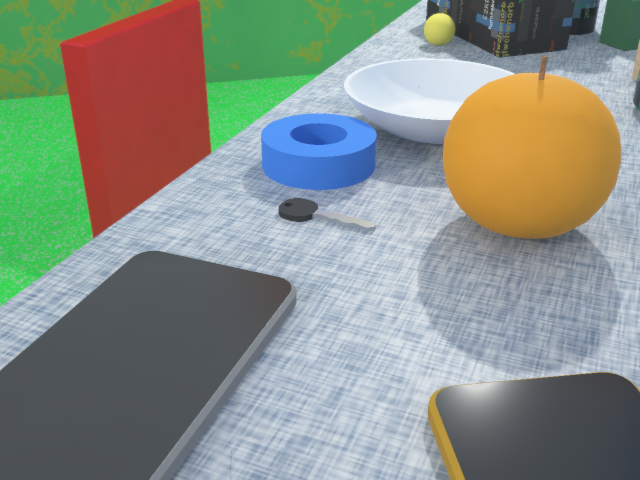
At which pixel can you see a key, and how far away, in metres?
(312,211), 0.369 metres

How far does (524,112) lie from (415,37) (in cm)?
37.2

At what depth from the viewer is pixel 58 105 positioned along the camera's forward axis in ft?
9.812

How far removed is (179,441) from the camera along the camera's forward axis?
8.98 inches

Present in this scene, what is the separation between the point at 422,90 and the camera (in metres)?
0.506

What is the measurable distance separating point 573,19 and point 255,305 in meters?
0.500

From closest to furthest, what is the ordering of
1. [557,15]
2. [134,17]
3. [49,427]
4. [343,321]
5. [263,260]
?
[49,427] < [343,321] < [263,260] < [557,15] < [134,17]

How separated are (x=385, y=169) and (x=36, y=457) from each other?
10.00 inches

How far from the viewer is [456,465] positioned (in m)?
0.221

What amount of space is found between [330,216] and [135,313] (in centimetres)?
11.7

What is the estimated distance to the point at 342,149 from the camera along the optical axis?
396mm

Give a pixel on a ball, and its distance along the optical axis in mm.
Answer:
(439, 29), 621 mm

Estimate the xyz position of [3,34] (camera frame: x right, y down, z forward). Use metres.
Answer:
(-1.240, -0.805, 2.927)

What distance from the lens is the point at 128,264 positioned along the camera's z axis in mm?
316

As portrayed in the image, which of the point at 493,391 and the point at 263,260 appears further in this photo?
the point at 263,260

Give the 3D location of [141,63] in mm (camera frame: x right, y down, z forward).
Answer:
(-394, -389, 1648)

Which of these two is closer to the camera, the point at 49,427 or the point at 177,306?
the point at 49,427

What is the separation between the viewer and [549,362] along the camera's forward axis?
0.898 ft

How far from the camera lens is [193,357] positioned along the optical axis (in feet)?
0.862
